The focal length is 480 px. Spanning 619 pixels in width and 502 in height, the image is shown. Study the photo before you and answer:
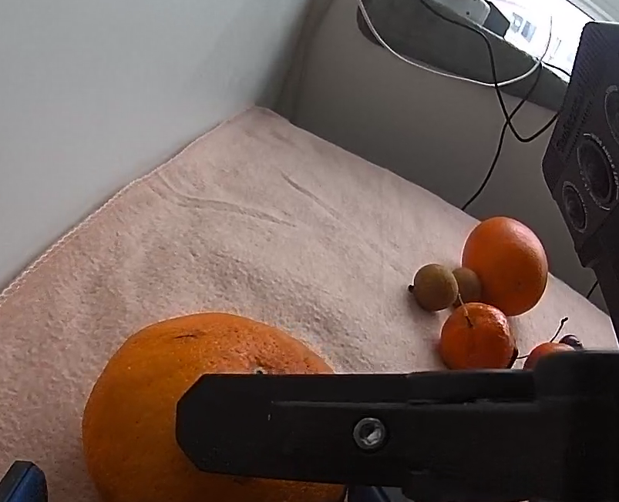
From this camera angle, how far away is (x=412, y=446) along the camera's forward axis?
64 millimetres

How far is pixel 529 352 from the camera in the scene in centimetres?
30.1

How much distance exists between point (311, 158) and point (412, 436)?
13.79 inches

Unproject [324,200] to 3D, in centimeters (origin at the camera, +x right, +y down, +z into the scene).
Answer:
(1.2, -3.6, 33.9)

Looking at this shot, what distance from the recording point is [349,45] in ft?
1.80

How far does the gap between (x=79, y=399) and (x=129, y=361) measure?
1.84 inches

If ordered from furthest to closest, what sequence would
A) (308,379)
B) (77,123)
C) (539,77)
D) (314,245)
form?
(539,77) > (314,245) > (77,123) > (308,379)

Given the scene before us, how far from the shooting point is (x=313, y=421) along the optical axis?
2.86 inches

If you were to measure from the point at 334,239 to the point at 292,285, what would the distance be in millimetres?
75

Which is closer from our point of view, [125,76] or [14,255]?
[14,255]

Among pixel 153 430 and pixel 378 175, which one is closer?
pixel 153 430

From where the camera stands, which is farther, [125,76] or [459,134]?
[459,134]

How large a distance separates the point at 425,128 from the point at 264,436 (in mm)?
552

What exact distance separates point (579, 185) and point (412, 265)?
0.18m

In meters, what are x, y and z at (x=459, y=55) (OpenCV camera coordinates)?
(0.190, -0.241, 0.525)

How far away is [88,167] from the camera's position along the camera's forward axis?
18.3cm

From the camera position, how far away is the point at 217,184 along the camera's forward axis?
28.7 cm

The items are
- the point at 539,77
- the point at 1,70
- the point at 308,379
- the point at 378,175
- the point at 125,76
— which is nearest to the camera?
the point at 308,379

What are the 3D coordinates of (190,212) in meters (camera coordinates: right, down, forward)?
(-0.063, -0.022, 0.248)

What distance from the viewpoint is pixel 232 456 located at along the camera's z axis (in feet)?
0.25

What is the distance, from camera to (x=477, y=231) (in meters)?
0.33

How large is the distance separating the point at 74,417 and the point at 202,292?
0.09 meters

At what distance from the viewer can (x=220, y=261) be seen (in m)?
0.22
